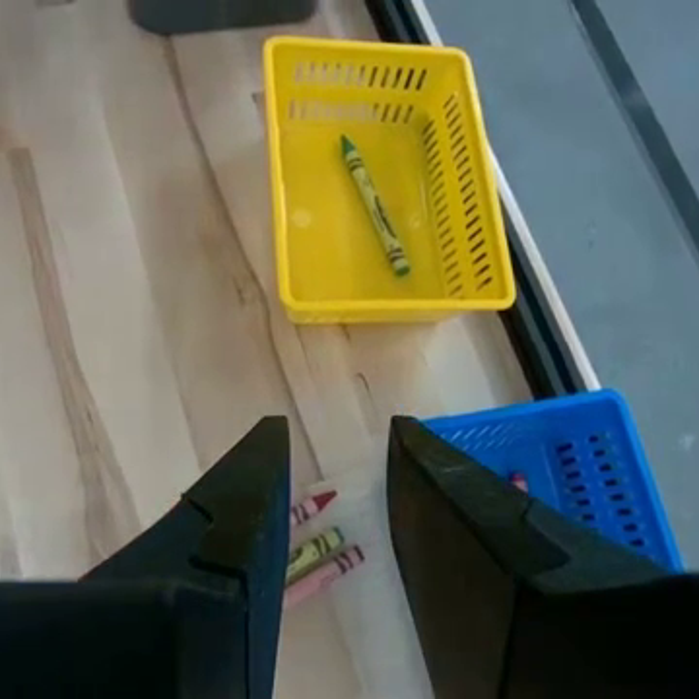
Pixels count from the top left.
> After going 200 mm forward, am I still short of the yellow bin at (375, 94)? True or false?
True.
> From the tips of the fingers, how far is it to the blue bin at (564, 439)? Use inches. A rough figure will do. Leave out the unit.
10
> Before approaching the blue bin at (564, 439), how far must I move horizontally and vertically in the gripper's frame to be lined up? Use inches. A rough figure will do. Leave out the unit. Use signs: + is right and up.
(5, -4)
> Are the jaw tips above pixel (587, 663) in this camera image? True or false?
True.
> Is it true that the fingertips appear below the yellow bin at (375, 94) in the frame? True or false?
True.
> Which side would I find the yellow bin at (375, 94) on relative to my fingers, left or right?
right
